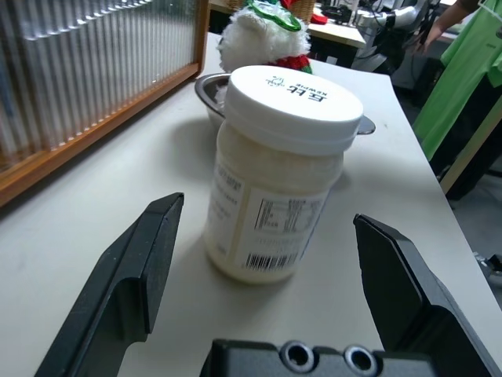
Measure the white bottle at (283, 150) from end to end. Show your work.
Real size ≈ 11.5 cm
Edge pixels: (257, 282), (300, 72)
Apparent size = sqrt((300 - 257)^2 + (282 - 72)^2) = 214 px
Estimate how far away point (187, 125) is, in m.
0.317
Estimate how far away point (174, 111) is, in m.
0.337
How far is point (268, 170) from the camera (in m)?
0.134
